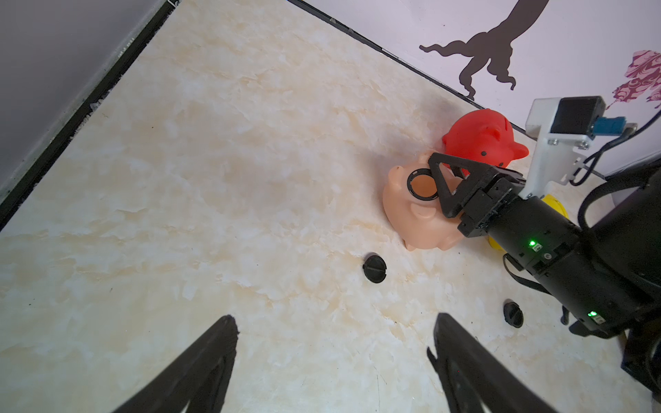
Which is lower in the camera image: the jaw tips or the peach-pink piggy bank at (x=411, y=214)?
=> The jaw tips
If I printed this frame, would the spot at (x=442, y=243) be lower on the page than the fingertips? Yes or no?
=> No
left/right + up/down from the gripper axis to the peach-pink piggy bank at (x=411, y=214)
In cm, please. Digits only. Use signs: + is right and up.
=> (10.3, -6.6)
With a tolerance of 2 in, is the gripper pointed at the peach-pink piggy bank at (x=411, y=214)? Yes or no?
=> No
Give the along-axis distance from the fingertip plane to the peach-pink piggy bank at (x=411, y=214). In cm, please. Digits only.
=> 19.7
